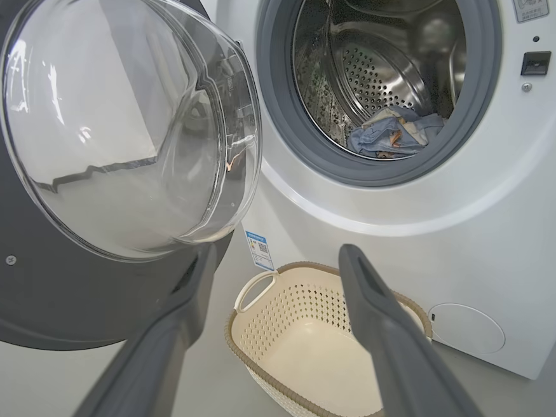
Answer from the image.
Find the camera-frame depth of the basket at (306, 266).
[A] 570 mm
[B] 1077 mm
A

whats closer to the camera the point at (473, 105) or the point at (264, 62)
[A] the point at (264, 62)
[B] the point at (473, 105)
B

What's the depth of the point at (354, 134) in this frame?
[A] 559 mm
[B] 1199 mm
A

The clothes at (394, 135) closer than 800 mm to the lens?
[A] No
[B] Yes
B

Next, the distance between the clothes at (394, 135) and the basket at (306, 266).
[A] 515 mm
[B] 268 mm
B

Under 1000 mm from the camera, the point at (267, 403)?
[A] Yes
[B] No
A

